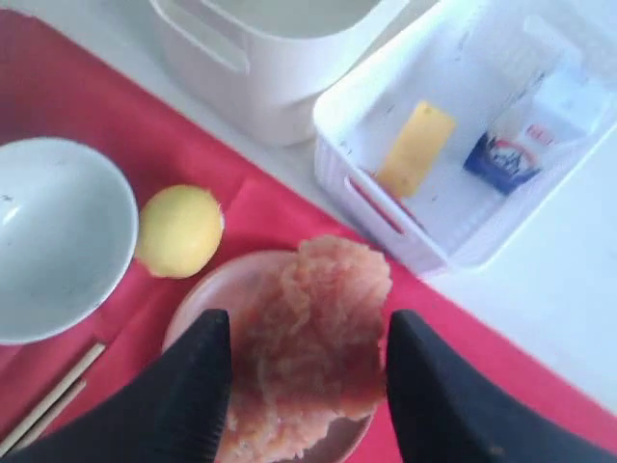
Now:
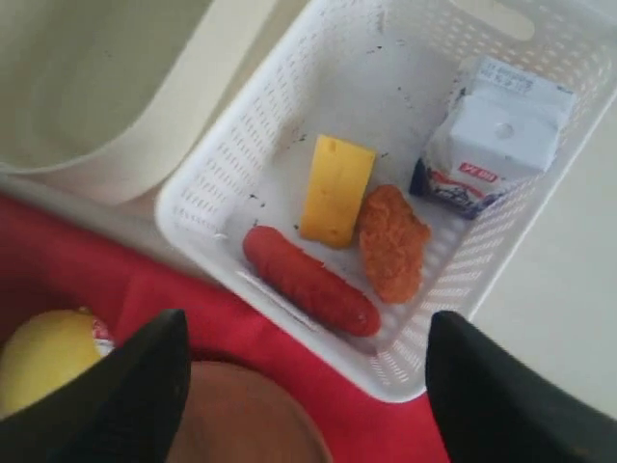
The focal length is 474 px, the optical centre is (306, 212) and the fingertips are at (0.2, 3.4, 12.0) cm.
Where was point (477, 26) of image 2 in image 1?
[537, 51]
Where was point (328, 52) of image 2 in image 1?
[428, 48]
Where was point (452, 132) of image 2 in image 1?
[534, 98]
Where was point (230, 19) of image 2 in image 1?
out of view
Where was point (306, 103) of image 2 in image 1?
[401, 82]
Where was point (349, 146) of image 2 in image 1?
[439, 112]
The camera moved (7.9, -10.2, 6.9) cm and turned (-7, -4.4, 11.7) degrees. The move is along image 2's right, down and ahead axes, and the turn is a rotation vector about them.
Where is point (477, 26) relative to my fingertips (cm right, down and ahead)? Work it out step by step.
Match in image 1: (537, 51)
Lens distortion: small
Without the rotation = (537, 51) rotated by (7, 4.4, -11.7) degrees = (551, -78)
Disparity in y = -78 - 26 = -104 px
Pixels from centre = -78 - 212 = -290 px
Depth = (focal length * move down - pixels from centre * move ahead) / disparity = (474 * (-10.2) - (-290) * 6.9) / (-104) = (-4834.8 - (-2001)) / (-104) = -2833.8 / (-104) = 27.2 cm
Right of the camera = (x - centre x) * depth / focal length = (477 - 306) * 27.2 / 474 = 9.8 cm
Down from the camera = (y - centre y) * depth / focal length = (26 - 212) * 27.2 / 474 = -10.7 cm
From the fingertips = (right, down, depth) - fingertips = (9.8, -10.7, 27.2) - (0.2, 3.4, 12.0) = (9.6, -14.1, 15.2) cm
Would the fingertips close on that exact spot? no
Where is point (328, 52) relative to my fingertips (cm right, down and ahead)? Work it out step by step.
Match in image 1: (428, 48)
Lens distortion: small
Without the rotation = (428, 48) rotated by (7, 4.4, -11.7) degrees = (430, -52)
Disparity in y = -52 - 52 = -104 px
Pixels from centre = -52 - 212 = -264 px
Depth = (focal length * move down - pixels from centre * move ahead) / disparity = (474 * (-10.2) - (-264) * 6.9) / (-104) = (-4834.8 - (-1821.6)) / (-104) = -3013.2 / (-104) = 29.0 cm
Right of the camera = (x - centre x) * depth / focal length = (328 - 306) * 29.0 / 474 = 1.3 cm
Down from the camera = (y - centre y) * depth / focal length = (52 - 212) * 29.0 / 474 = -9.8 cm
From the fingertips = (right, down, depth) - fingertips = (1.3, -9.8, 29.0) - (0.2, 3.4, 12.0) = (1.1, -13.2, 17.0) cm
Would the fingertips close on that exact spot? no
